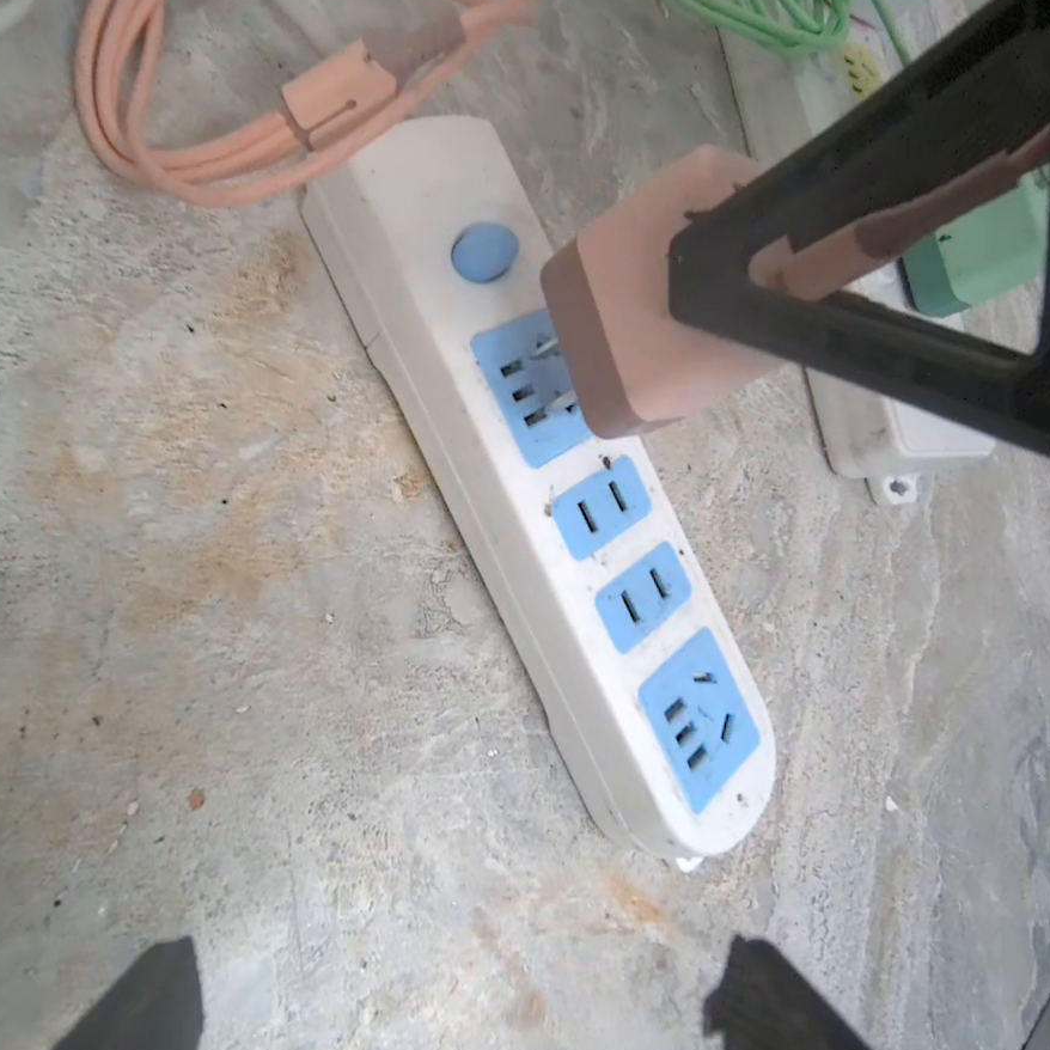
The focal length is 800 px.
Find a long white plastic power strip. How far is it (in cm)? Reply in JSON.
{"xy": [512, 550], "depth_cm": 19.8}
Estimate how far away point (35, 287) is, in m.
0.166
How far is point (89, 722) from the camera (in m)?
0.153
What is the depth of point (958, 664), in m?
0.328
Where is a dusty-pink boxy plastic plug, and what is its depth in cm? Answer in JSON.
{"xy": [643, 310], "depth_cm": 17.6}
